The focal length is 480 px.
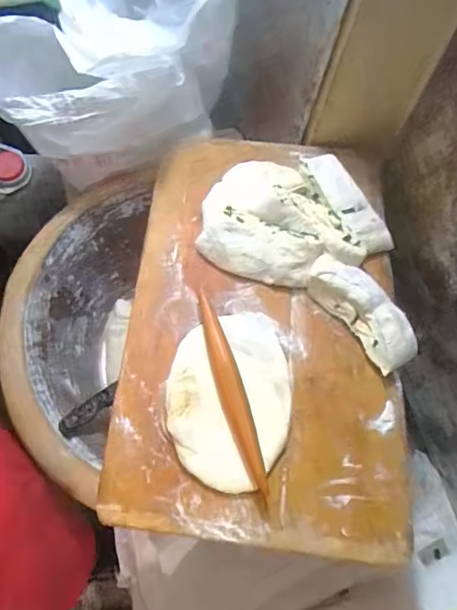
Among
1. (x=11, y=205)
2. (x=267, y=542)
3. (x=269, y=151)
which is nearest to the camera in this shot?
(x=267, y=542)

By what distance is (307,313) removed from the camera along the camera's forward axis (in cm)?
74.5

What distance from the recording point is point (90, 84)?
2.297 feet

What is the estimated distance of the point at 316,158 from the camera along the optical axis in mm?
816

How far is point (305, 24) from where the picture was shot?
81.1 centimetres

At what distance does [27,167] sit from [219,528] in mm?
920

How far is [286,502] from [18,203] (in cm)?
96.2

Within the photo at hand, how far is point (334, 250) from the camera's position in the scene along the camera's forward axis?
743 mm

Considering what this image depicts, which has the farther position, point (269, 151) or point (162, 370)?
point (269, 151)

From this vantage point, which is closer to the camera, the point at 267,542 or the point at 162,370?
the point at 267,542

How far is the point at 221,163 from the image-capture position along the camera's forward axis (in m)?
0.825

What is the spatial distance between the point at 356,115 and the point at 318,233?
1.537 feet

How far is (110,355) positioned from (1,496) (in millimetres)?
464

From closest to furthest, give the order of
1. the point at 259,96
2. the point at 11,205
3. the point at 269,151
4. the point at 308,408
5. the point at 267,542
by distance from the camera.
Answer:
1. the point at 267,542
2. the point at 308,408
3. the point at 269,151
4. the point at 259,96
5. the point at 11,205

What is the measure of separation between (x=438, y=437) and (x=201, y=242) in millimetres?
575

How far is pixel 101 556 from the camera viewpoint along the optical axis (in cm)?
122.8

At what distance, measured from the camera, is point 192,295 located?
0.749m

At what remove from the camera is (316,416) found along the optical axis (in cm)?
68.9

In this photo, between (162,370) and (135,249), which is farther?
(135,249)

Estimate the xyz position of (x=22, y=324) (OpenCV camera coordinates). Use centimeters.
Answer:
(-32.9, 3.1, 74.7)

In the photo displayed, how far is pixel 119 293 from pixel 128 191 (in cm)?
22.2

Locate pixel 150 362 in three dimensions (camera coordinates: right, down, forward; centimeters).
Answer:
(-11.6, 8.4, 70.5)

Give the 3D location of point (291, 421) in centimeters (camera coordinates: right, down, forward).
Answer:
(8.5, 15.9, 68.1)
